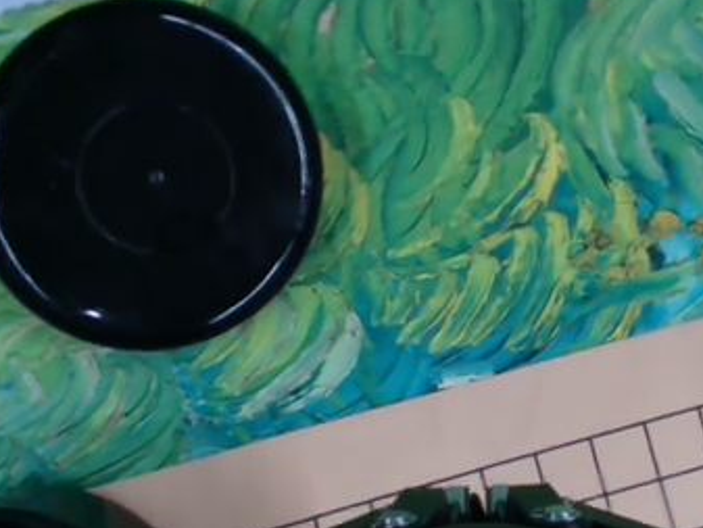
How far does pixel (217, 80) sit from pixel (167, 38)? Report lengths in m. 0.023 m
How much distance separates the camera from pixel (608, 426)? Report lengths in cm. 36.6 cm
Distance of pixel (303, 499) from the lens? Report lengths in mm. 380 mm
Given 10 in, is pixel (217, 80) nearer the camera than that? no
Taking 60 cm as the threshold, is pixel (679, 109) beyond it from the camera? no
